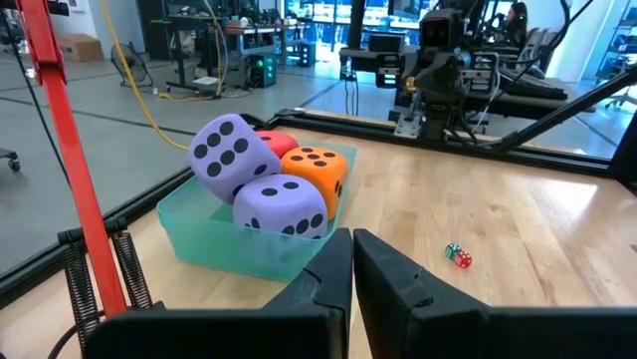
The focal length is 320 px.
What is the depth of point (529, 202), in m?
0.530
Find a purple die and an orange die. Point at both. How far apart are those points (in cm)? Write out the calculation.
Purple die: at (231, 156), depth ≈ 34.6 cm
Orange die: at (317, 164), depth ≈ 41.4 cm
Gap across the image ≈ 9.1 cm
Depth gap = 41.4 - 34.6 = 6.8 cm
Straight-line distance = √(gap across the image² + depth gap²) = √(9.1² + 6.8²) = 11.4 cm
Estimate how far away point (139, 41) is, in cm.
504.7
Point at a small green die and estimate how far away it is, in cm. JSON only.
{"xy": [452, 249], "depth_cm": 40.0}
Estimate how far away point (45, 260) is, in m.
0.323
